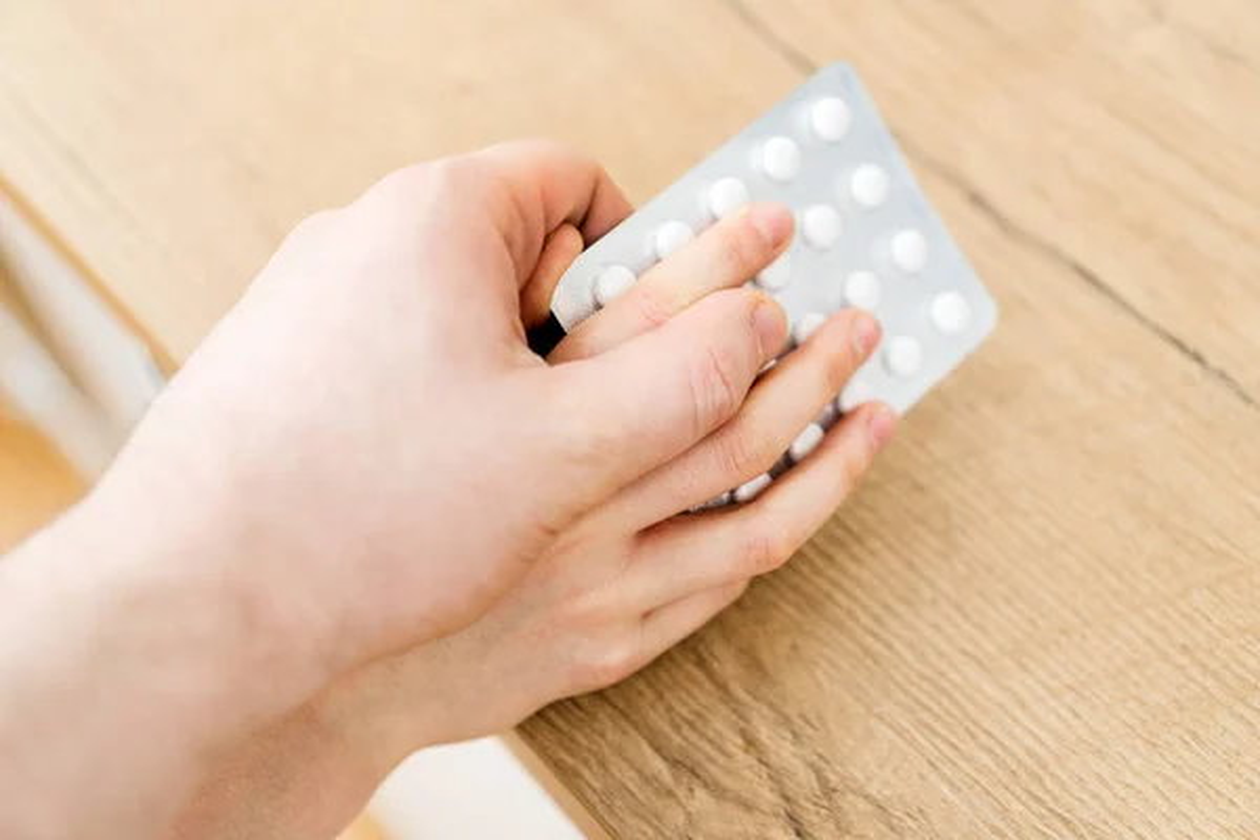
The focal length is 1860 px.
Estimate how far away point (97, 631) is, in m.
0.349
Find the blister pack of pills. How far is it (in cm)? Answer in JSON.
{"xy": [826, 250], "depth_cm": 40.9}
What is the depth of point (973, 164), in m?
0.446
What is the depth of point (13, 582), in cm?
35.5
